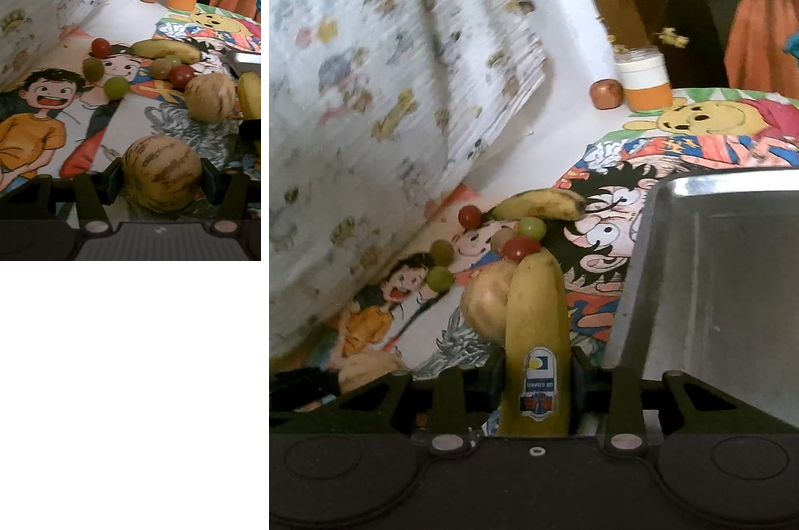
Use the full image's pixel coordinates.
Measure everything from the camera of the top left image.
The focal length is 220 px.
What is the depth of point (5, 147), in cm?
15.9
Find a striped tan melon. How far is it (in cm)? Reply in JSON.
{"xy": [159, 189], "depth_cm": 11.4}
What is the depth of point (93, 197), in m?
0.079
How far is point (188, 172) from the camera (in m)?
0.118
